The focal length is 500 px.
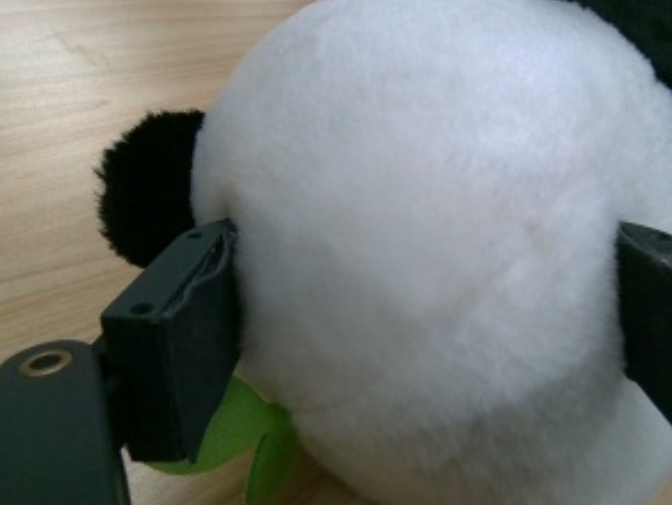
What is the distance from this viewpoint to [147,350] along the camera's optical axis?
6.7 centimetres

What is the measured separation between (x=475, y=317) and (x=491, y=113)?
0.126 feet

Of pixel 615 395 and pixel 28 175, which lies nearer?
pixel 615 395

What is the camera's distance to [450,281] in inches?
3.38

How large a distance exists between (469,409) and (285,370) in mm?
36

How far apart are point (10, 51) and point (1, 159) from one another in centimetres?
6.4

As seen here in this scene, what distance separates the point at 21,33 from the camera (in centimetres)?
21.8

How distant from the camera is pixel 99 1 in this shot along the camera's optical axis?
0.249 meters

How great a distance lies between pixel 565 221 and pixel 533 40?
0.130ft

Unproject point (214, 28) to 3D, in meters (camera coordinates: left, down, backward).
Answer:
(0.063, -0.117, -0.262)

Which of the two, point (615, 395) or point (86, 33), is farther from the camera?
point (86, 33)

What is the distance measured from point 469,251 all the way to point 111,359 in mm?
57

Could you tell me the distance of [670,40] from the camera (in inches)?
4.26

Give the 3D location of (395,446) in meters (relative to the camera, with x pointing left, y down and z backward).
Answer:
(-0.012, 0.038, -0.098)

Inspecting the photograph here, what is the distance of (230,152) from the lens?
11.1 cm

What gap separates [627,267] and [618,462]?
4.0 cm

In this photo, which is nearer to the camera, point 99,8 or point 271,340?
point 271,340

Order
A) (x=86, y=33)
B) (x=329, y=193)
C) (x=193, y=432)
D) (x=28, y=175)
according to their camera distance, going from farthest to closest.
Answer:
(x=86, y=33), (x=28, y=175), (x=329, y=193), (x=193, y=432)

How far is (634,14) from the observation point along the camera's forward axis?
0.110 metres

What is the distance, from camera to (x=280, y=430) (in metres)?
0.109

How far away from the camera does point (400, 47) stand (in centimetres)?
9.8

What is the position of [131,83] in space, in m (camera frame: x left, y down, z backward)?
(0.087, -0.072, -0.217)

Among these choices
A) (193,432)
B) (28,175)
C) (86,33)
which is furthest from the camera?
(86,33)
